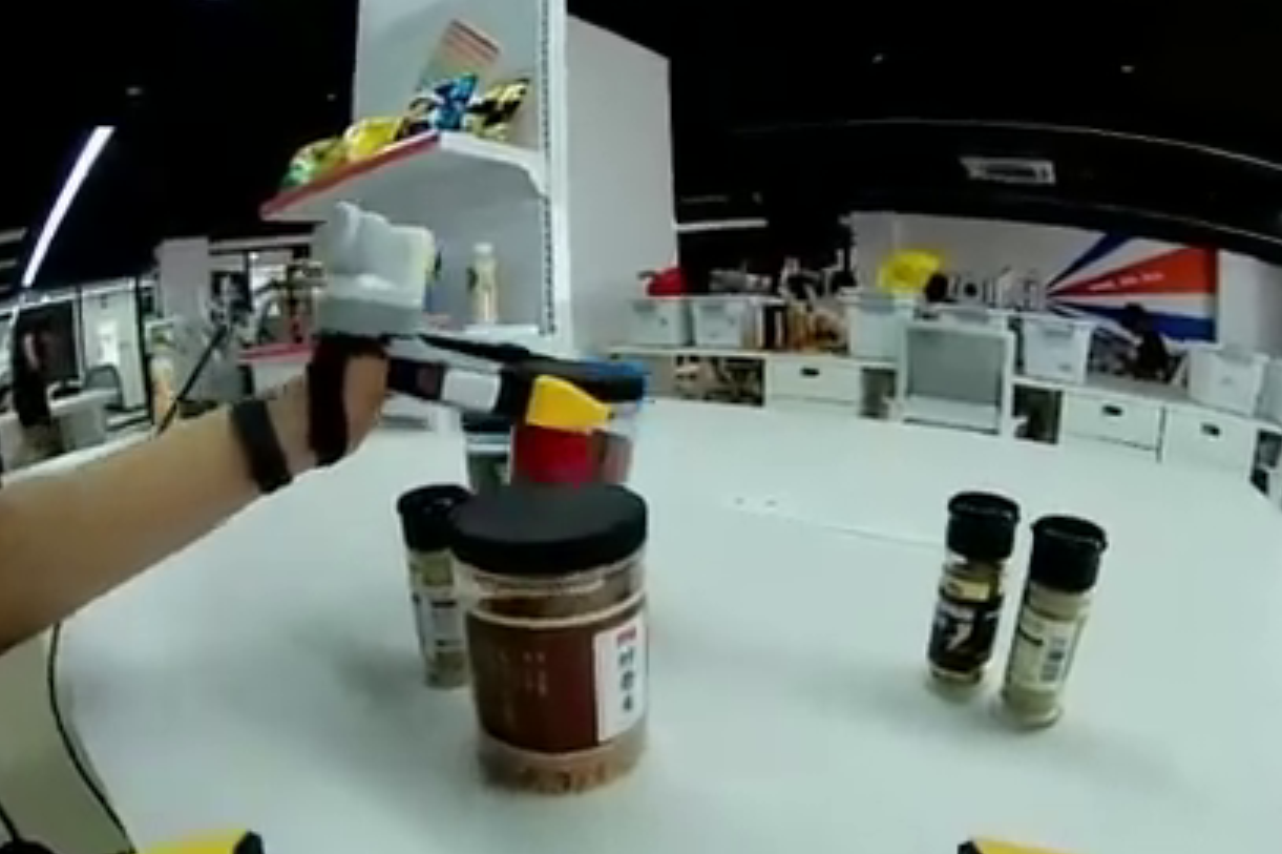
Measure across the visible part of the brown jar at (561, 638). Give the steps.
Physical span ≈ 7.3 cm
Edges: (466, 641), (642, 637)
Span in pixels = √((642 − 466)² + (641 − 637)²) = 176 px
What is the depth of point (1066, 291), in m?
5.290
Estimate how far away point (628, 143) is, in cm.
314.4
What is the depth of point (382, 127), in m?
1.197
